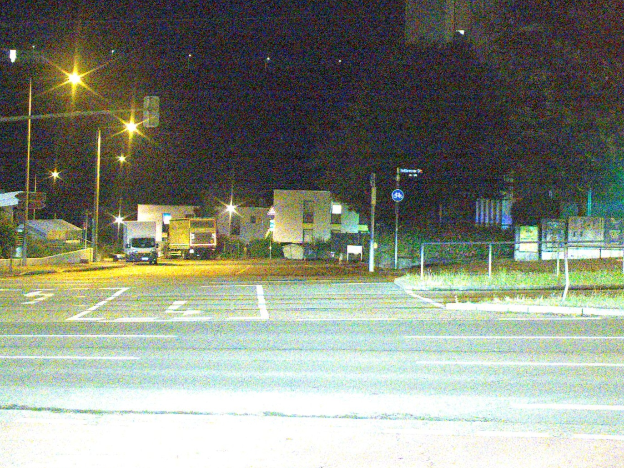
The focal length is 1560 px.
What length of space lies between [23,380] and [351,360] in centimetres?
403

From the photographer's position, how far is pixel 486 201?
71078 mm

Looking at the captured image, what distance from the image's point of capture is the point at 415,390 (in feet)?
47.7

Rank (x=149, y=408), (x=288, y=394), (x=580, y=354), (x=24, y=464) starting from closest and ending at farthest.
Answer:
(x=24, y=464) → (x=149, y=408) → (x=288, y=394) → (x=580, y=354)

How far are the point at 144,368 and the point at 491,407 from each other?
430 cm

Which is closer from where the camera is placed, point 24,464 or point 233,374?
point 24,464

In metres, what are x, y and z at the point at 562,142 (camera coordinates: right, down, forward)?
(8.82, -3.22, 54.68)

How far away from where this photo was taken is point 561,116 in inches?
1997

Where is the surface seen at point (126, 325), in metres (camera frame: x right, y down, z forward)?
(-2.68, 1.31, 22.56)

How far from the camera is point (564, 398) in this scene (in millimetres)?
13989

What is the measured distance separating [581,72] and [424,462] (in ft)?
141

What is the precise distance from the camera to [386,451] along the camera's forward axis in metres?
10.7

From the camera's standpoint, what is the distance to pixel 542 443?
440 inches

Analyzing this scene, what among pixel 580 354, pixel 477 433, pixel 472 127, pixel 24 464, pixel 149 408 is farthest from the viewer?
pixel 472 127

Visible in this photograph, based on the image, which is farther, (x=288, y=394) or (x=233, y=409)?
(x=288, y=394)

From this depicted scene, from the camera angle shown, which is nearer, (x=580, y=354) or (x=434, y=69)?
(x=580, y=354)

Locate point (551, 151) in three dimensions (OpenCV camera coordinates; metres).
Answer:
(8.31, -2.85, 53.98)

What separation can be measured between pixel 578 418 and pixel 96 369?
5.50 meters

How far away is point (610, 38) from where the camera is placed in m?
62.8

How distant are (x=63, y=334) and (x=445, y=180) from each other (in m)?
39.5

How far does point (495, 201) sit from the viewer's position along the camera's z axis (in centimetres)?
6942

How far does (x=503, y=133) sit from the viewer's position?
5782 cm

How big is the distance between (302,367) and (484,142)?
42045 mm
